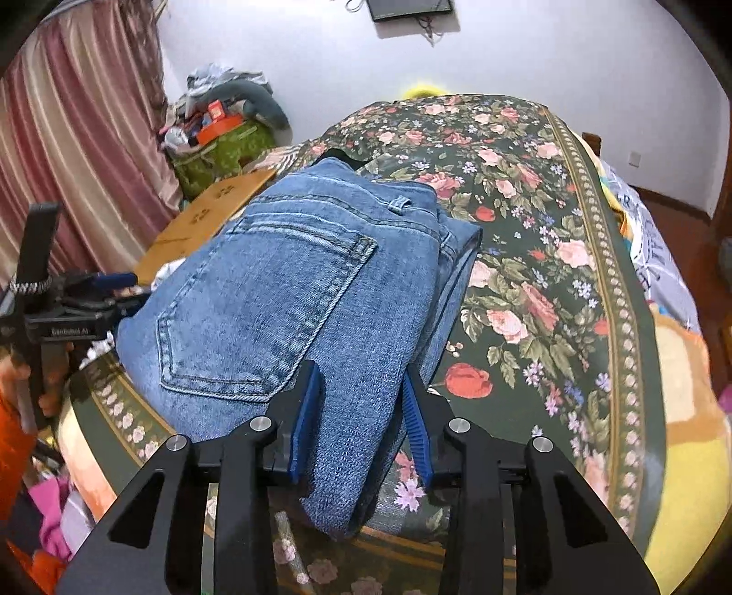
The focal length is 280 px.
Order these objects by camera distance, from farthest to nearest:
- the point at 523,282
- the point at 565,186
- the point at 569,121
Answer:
the point at 569,121 → the point at 565,186 → the point at 523,282

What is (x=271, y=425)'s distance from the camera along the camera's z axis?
73 mm

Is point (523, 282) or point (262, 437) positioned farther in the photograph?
point (523, 282)

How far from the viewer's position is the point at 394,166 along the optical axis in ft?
1.295

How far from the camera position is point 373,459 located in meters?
0.092

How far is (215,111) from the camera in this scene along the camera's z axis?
1.158 metres

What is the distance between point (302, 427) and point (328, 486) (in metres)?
0.027

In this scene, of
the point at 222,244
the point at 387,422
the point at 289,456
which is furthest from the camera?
the point at 222,244

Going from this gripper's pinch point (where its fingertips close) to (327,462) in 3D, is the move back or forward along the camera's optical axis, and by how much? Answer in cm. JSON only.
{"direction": "back", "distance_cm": 4.1}

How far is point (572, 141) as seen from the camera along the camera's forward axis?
1.194 feet

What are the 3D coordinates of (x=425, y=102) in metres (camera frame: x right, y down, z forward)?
(0.196, -0.592, 0.662)

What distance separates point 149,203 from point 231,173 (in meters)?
0.566

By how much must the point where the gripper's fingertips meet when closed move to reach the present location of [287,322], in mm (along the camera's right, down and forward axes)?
(-35, -27, 3)

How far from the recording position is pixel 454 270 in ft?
0.673

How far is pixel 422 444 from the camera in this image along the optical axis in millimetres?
72

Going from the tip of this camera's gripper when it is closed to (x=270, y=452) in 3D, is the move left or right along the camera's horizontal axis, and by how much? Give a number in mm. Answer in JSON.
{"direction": "left", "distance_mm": 25}

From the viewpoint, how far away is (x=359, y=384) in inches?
4.35

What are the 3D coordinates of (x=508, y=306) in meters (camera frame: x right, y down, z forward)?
(0.118, 0.002, 0.200)

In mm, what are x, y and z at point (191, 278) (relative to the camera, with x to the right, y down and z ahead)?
(-111, -17, 164)

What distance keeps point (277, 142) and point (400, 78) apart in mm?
909

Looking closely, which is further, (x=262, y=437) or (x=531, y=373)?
(x=531, y=373)

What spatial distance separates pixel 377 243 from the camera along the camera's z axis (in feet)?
0.554

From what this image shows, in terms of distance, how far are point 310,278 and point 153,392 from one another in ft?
0.359

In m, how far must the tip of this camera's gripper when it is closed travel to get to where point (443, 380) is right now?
0.044

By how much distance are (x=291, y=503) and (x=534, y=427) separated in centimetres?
12.2

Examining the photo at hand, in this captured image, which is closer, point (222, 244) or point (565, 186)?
point (222, 244)

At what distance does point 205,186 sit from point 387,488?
74.15 inches
